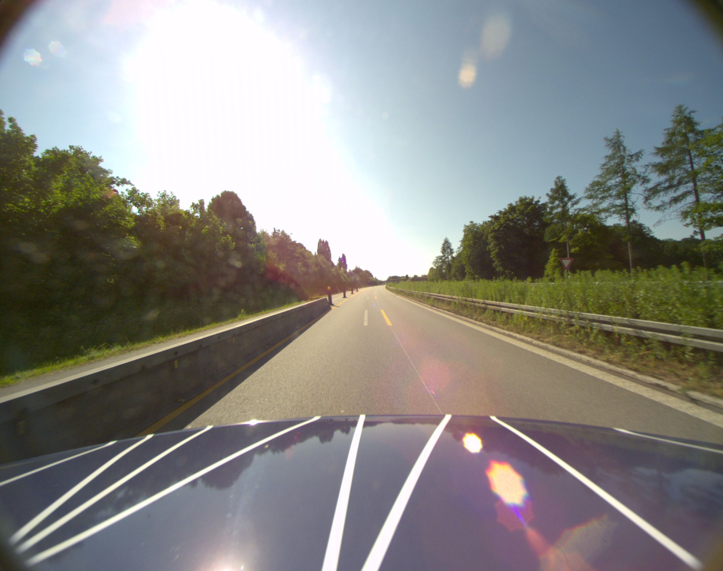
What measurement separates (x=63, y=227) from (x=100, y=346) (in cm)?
520

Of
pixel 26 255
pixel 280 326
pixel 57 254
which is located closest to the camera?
pixel 280 326

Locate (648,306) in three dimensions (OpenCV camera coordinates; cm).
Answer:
(538, 35, 478)

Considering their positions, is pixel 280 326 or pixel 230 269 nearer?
pixel 280 326

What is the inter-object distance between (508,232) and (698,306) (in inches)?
1392

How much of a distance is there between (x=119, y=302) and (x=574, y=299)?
17.7 metres

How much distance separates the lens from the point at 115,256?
12.1 meters

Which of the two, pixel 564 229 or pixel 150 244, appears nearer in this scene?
pixel 150 244

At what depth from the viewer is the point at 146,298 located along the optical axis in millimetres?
13434

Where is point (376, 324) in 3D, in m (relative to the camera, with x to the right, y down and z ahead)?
(0.55, 1.51, 10.50)

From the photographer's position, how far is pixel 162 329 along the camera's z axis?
11843mm

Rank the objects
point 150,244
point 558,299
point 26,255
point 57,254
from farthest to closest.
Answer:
point 150,244 > point 57,254 > point 26,255 > point 558,299

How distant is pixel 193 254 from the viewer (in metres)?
18.3

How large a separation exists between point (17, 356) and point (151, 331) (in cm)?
413

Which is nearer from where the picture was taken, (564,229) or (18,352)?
(18,352)

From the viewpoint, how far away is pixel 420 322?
431 inches

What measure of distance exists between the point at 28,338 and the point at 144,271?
19.5ft

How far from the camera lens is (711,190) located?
50.8 ft

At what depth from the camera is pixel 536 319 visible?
6940 mm

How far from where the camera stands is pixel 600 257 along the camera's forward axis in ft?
89.3

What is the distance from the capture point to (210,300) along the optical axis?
18.2m

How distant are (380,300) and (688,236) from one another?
72.8 feet

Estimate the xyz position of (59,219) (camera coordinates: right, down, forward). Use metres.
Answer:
(-12.11, -2.74, 10.14)
